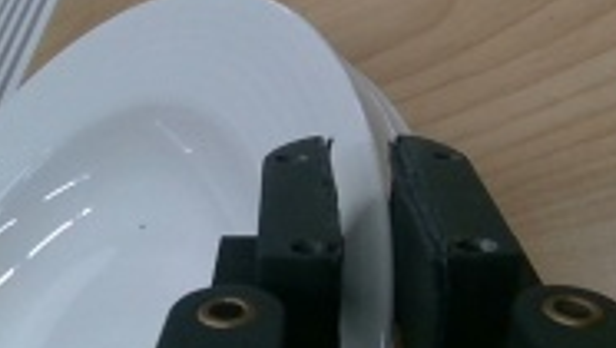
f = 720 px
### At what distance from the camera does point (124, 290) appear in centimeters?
19.5

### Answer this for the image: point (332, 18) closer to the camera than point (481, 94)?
No

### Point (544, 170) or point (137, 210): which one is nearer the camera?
point (544, 170)

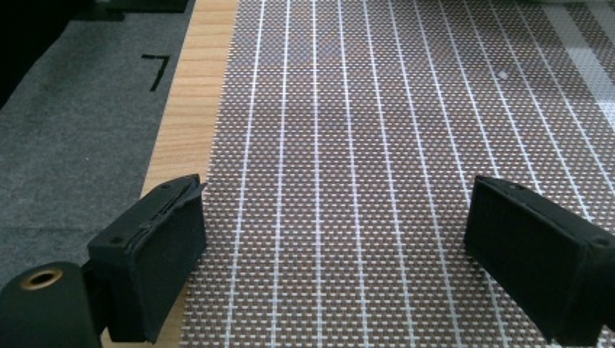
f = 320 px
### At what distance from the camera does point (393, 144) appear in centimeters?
11.6

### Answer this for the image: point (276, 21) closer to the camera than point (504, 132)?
No

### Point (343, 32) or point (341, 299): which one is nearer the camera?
point (341, 299)

